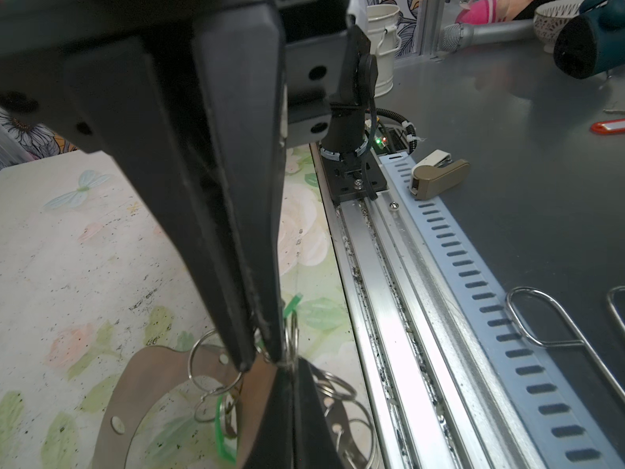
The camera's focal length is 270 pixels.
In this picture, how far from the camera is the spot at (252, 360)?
9.0cm
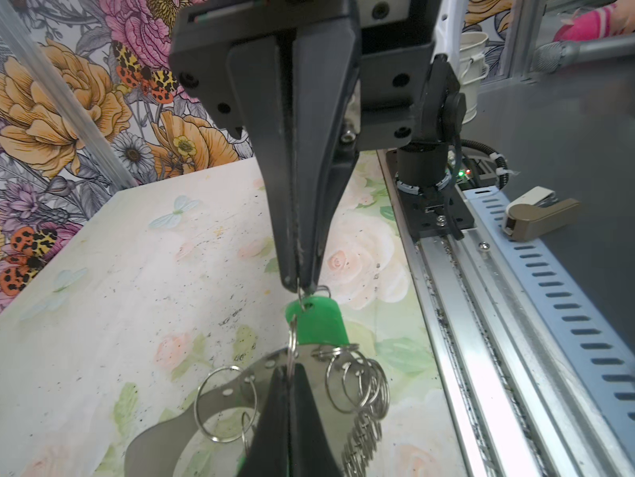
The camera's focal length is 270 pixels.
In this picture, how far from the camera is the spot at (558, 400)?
21.6cm
